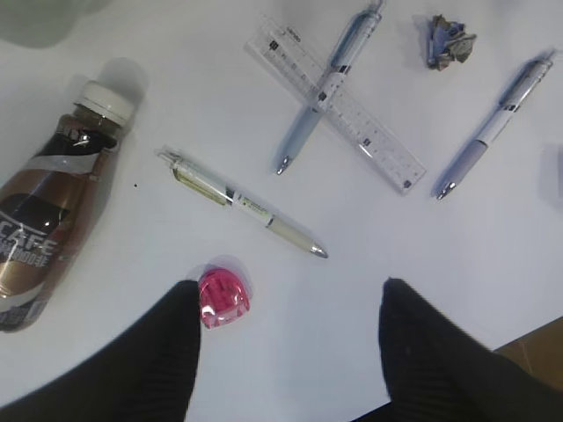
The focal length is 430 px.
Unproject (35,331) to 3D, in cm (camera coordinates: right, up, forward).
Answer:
(-18.2, -10.0, 32.2)

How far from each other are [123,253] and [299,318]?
5.73 inches

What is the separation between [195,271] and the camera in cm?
33.3

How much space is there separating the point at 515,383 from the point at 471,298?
327 mm

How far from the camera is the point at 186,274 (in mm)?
332

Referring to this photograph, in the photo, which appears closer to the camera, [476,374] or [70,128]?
[476,374]

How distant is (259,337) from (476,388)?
0.29 meters

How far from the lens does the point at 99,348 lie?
1.081 ft

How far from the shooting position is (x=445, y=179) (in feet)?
1.15

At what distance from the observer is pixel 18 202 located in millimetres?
260

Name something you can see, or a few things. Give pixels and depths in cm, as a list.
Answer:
- ruler (339, 105): 32.4 cm
- coffee (53, 229): 26.6 cm
- pink pencil sharpener (223, 297): 32.2 cm
- pen (242, 202): 32.2 cm

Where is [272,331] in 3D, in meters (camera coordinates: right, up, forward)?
(-0.008, -0.109, 0.347)

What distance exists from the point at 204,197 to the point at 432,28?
21.7cm

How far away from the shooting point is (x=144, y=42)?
30.7cm

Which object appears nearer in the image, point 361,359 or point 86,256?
point 86,256

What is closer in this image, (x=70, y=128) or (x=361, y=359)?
(x=70, y=128)

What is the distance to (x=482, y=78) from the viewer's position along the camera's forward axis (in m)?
0.35

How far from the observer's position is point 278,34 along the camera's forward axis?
31.9 centimetres
